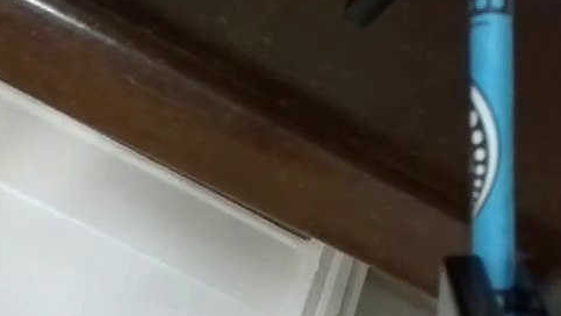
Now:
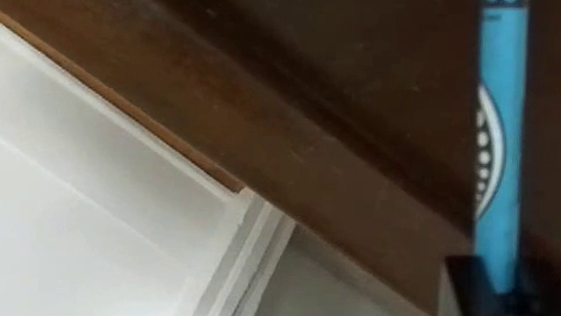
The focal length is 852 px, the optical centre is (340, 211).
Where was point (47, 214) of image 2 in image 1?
[134, 287]
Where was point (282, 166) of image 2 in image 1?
[366, 227]
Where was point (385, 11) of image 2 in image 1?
[437, 80]
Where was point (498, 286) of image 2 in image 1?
on the gripper
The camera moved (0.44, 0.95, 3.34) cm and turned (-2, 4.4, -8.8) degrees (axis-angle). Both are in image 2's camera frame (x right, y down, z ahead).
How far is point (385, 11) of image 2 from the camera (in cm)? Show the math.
Same point in image 1: (437, 80)
Lens distortion: small
Without the rotation = (437, 80) rotated by (2, -4.4, 8.8) degrees = (393, 62)
Parallax in y = 62 − 11 = 51 px
Pixels from centre = 62 − 211 = -149 px
Depth = (focal length × move down − pixels from centre × move ahead) ÷ parallax = (852 × 0.95 − (-149) × 3.34) ÷ 51 = (809.4 − (-497.66)) ÷ 51 = 1307.06 ÷ 51 = 25.6 cm
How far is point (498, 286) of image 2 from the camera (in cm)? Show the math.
Same point in image 1: it moves with the camera, so can't triangulate
Estimated depth ≈ 16.2 cm
